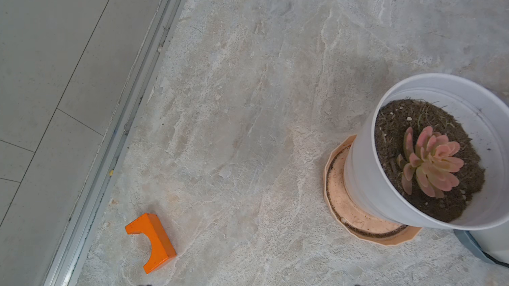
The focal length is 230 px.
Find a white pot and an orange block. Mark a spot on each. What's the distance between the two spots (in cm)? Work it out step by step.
White pot: at (376, 191), depth ≈ 20.6 cm
Orange block: at (153, 242), depth ≈ 26.2 cm
Gap across the image ≈ 23.5 cm
Depth gap = 26.2 - 20.6 = 5.6 cm
Total distance = sqrt(gap across the image^2 + depth gap^2) = sqrt(23.5^2 + 5.6^2) = 24.2 cm
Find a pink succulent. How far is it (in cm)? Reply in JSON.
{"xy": [431, 160], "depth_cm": 20.6}
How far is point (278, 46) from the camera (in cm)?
36.2
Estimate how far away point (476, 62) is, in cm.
34.5
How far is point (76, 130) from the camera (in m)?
0.322
